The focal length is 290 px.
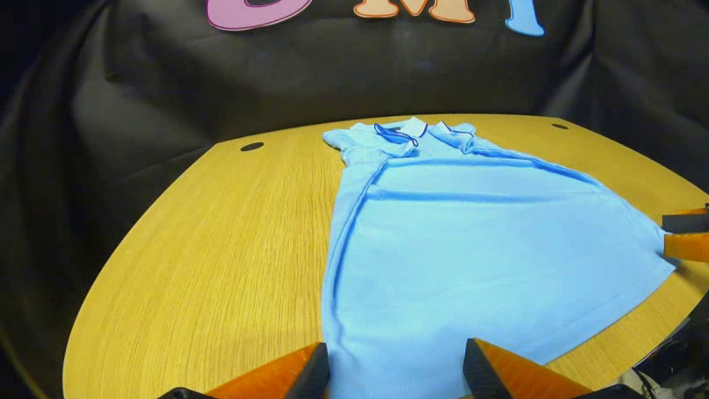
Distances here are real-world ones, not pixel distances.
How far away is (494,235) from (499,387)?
0.550 feet

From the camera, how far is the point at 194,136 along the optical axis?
667mm

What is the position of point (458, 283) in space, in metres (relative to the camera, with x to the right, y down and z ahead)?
(0.073, 0.067, 0.180)

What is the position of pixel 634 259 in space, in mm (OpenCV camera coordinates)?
(256, 52, 155)

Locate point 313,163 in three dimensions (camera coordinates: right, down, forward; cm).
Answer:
(-6.6, -6.5, 44.0)

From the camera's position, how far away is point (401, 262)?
0.208 m

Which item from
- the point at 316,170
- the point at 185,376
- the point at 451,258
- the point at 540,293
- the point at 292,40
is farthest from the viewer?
the point at 292,40

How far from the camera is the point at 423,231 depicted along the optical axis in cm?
23.9

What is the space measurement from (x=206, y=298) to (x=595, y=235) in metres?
0.359

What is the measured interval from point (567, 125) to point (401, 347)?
0.864m

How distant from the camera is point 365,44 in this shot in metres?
0.608

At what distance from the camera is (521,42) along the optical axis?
592 millimetres

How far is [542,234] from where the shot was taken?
21.3cm

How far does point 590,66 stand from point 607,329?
1.026 m

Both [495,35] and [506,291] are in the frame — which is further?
[495,35]

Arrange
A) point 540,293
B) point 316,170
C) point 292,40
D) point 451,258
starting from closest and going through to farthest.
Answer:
1. point 540,293
2. point 451,258
3. point 316,170
4. point 292,40

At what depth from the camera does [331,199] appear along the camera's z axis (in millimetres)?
326

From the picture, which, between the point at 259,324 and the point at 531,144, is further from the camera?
the point at 531,144

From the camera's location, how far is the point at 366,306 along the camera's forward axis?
173 mm

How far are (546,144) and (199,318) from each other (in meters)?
0.622

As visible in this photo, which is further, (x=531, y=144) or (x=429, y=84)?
(x=429, y=84)

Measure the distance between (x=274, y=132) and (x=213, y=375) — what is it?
2.188 ft

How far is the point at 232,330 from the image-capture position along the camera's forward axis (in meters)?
0.164
